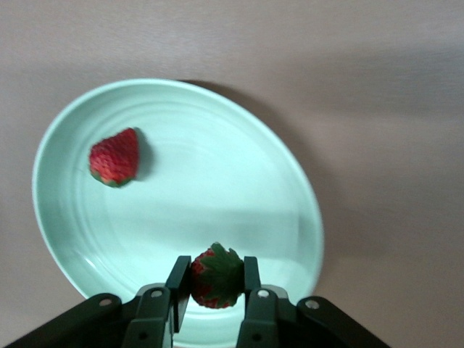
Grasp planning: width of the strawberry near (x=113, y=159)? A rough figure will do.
3 cm
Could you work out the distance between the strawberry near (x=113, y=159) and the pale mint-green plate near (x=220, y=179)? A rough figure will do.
7 cm
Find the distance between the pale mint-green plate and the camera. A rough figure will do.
19 cm
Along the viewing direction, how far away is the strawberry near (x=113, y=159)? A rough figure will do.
18 cm
